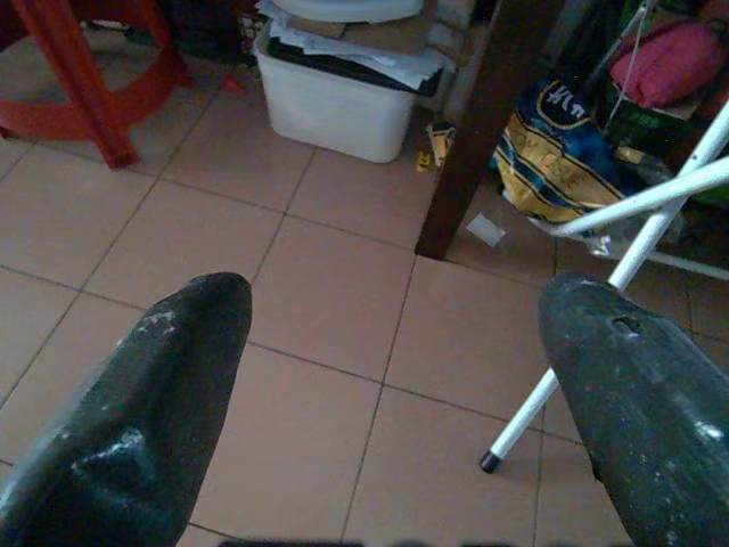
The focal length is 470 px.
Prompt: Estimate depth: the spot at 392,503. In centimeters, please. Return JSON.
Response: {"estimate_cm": 69.8}

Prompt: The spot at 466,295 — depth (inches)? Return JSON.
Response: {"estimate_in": 34.7}

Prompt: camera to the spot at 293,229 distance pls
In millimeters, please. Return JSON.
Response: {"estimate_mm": 911}

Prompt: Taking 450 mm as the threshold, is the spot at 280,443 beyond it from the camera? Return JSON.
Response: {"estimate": true}

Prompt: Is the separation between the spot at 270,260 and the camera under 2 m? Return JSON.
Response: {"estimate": true}

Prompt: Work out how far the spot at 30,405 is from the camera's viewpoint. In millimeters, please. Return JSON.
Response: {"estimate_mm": 724}

